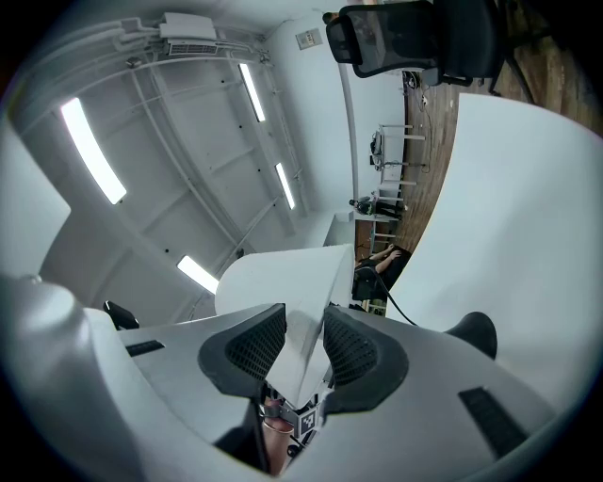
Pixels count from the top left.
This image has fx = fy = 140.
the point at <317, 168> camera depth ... 389.4 cm
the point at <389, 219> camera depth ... 414.5 cm
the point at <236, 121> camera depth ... 227.8 cm
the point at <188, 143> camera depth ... 153.1 cm
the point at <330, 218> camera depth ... 473.3 cm
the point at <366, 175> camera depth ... 362.0 cm
